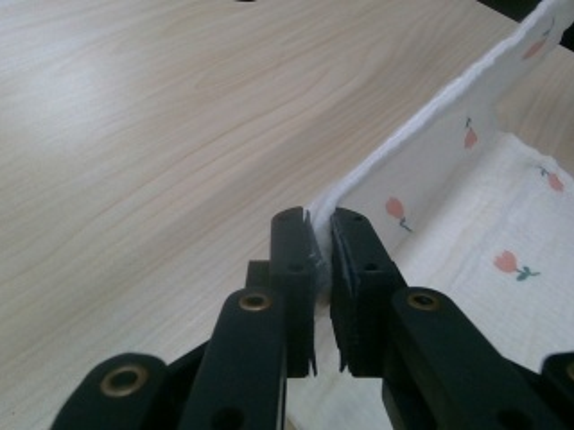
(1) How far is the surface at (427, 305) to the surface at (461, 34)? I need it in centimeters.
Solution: 44 centimetres
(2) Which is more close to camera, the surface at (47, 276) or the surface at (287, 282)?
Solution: The surface at (287, 282)
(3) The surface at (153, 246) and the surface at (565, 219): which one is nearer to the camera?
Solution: The surface at (153, 246)
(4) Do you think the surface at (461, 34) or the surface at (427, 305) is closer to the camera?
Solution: The surface at (427, 305)
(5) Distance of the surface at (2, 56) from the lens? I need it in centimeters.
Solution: 27 centimetres
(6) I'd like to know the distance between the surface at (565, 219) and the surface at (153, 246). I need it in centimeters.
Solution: 28 centimetres
